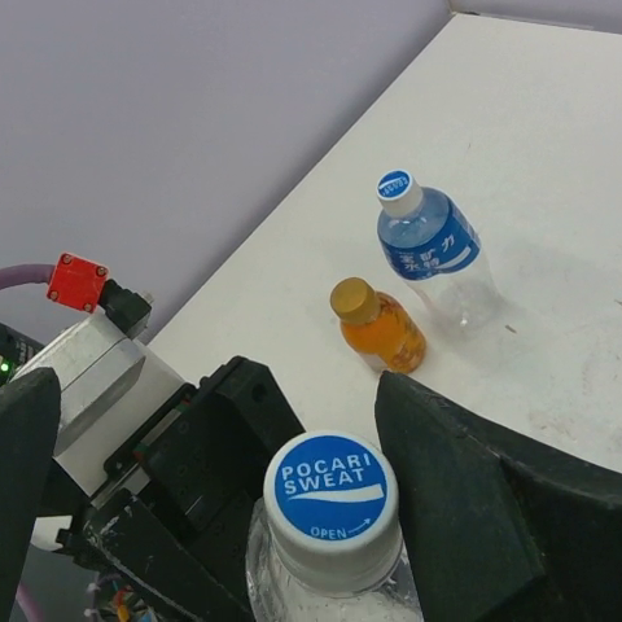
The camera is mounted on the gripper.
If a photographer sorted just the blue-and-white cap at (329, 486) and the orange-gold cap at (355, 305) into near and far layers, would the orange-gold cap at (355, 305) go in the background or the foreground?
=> The background
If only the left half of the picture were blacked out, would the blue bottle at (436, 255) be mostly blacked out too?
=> No
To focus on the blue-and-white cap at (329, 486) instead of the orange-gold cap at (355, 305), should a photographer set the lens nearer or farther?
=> Nearer
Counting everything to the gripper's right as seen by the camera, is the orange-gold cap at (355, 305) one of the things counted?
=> Yes
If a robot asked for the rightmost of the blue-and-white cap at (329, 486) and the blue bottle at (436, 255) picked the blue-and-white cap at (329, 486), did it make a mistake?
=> Yes
